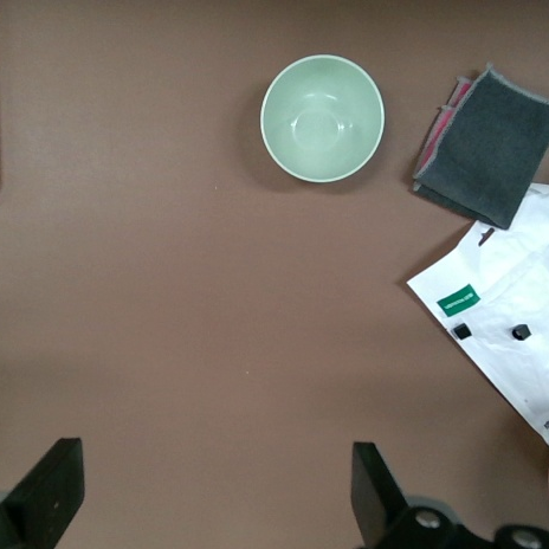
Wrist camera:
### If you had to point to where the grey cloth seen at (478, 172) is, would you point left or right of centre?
right

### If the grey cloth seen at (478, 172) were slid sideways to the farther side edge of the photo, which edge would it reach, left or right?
left

